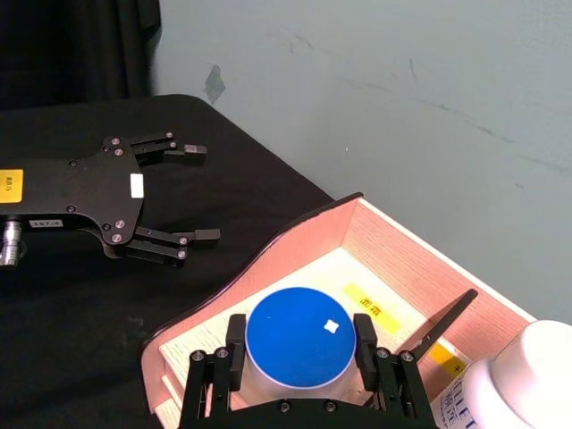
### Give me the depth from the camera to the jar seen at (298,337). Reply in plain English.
From the viewpoint of this photo, the jar seen at (298,337) is 147 mm away.

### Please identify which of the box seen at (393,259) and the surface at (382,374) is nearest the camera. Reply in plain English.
Out of the box seen at (393,259) and the surface at (382,374), closest to the camera is the surface at (382,374).

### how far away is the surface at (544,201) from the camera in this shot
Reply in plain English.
The depth of the surface at (544,201) is 328 mm.

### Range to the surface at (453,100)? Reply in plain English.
The camera's distance to the surface at (453,100) comes out to 361 mm.

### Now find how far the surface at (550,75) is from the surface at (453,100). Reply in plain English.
Taking depth into account, the surface at (453,100) and the surface at (550,75) are 82 mm apart.

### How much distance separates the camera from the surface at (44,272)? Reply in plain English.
The z-distance from the camera to the surface at (44,272) is 337 mm.

